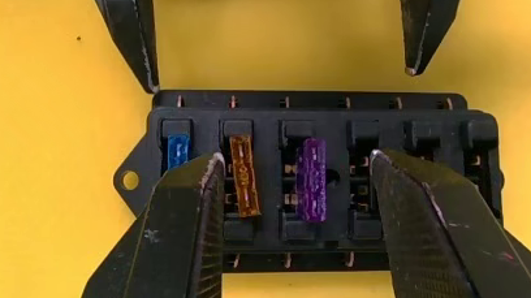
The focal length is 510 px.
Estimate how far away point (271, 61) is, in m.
0.161
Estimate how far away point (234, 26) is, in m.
0.161
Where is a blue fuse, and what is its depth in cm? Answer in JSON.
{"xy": [177, 142], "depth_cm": 13.1}
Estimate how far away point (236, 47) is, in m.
0.160
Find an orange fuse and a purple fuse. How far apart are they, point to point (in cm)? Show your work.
Orange fuse: pixel (241, 142), depth ≈ 12.8 cm
Purple fuse: pixel (313, 151), depth ≈ 12.8 cm
Gap in the image plane ≈ 1.8 cm
Depth gap = 12.8 - 12.8 = 0.0 cm
Straight-line distance = sqrt(gap in the image plane^2 + depth gap^2) = sqrt(1.8^2 + 0.0^2) = 1.8 cm
